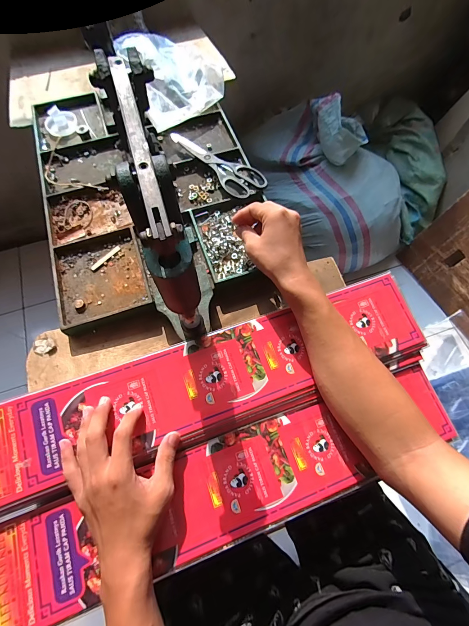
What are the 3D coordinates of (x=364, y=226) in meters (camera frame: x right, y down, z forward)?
(0.473, -0.314, 1.114)

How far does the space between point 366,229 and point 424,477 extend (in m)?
0.988

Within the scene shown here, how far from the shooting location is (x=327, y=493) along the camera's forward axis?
14.56 inches

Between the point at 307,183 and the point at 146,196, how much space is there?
103.4cm

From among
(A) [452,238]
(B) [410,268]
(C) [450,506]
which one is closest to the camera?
(C) [450,506]

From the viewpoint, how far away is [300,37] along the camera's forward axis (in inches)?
42.58

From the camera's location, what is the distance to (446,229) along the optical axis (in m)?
1.188

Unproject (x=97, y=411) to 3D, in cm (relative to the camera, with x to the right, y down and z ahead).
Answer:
(-15.8, 11.4, 35.3)

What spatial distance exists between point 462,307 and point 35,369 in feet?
4.699

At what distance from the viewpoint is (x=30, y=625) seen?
0.311 m

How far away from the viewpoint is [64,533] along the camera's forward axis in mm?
342

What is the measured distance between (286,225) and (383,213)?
36.70 inches

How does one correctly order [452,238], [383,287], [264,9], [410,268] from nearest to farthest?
[383,287] → [264,9] → [452,238] → [410,268]

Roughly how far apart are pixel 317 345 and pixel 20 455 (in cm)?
36.7

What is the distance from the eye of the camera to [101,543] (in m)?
0.307

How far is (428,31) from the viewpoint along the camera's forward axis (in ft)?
3.922

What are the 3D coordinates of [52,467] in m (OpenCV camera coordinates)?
(-0.207, 0.175, 0.348)

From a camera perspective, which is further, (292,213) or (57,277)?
(57,277)

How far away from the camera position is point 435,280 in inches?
49.95

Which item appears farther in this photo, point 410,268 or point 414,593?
point 410,268

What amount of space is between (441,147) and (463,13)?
456 millimetres

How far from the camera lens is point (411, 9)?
1115mm

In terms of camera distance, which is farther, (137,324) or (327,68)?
(327,68)
